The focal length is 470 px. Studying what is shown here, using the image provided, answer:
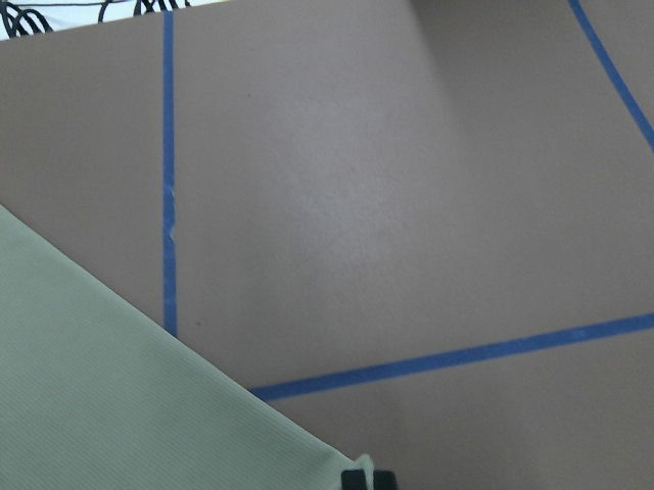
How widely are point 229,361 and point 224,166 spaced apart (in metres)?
0.17

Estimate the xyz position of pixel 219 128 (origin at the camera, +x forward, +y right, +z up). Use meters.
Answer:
(0.422, -0.097, 0.103)

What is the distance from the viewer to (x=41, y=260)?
0.38 meters

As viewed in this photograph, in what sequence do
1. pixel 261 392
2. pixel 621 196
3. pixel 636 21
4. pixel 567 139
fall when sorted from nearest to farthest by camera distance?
pixel 261 392 < pixel 621 196 < pixel 567 139 < pixel 636 21

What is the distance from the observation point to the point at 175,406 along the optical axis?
320mm

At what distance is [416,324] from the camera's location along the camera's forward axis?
0.33 m

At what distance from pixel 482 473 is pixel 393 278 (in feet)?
0.45

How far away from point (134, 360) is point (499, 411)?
0.824 feet

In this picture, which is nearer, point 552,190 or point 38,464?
point 38,464

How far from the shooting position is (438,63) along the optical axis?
43.8 cm

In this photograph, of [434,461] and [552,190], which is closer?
[434,461]

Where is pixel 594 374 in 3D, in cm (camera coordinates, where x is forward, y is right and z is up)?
(31.2, 17.6, -8.7)

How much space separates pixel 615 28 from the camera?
0.44 meters

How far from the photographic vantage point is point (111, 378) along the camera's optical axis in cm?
33.1

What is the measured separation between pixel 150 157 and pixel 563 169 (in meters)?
0.35

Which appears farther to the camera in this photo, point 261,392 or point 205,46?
point 205,46

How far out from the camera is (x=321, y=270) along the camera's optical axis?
14.03 inches

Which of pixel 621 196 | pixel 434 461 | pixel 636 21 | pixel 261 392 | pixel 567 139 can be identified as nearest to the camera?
pixel 434 461

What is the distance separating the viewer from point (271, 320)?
34.2 cm

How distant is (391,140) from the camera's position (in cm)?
40.4

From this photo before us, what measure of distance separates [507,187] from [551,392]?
0.16 m

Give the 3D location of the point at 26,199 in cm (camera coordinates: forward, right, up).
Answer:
(40.2, -25.8, 3.7)

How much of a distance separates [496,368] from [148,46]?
1.427 feet
